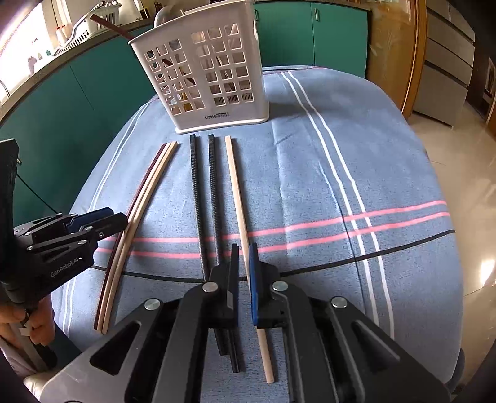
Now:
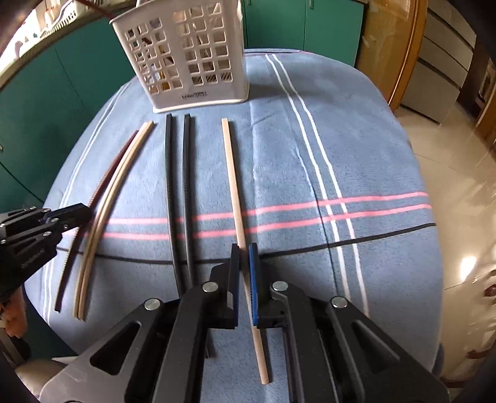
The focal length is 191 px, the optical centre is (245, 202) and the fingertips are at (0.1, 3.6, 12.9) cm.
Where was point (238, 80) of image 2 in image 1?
[259, 100]
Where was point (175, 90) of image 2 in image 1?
[198, 111]
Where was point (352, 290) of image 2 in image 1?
[378, 301]
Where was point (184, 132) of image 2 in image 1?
[209, 152]
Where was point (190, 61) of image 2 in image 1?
[211, 82]
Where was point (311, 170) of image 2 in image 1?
[335, 187]
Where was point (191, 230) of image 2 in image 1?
[221, 249]
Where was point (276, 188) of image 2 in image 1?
[303, 206]
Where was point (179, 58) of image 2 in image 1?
[200, 79]
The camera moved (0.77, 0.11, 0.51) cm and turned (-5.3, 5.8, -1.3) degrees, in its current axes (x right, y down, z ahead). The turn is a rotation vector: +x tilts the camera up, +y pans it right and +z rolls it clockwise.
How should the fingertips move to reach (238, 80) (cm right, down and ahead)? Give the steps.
In image 1: (259, 100)
Lens distortion: too large to triangulate
Depth by eye ≈ 19.1 cm
Right of the camera ≈ -0.9 cm
Down from the camera ≈ -14.3 cm
From the fingertips = (right, down, depth) - fingertips = (-0.9, -14.3, 19.1) - (0.1, 3.6, 12.9) = (-1.0, -17.9, 6.2) cm
Between the fingers? no
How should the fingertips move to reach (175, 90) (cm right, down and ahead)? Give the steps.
In image 1: (198, 111)
Lens distortion: too large to triangulate
Depth by eye ≈ 20.1 cm
Right of the camera ≈ -8.9 cm
Down from the camera ≈ -14.2 cm
From the fingertips = (right, down, depth) - fingertips = (-8.9, -14.2, 20.1) - (0.1, 3.6, 12.9) = (-9.0, -17.8, 7.2) cm
Between the fingers? no
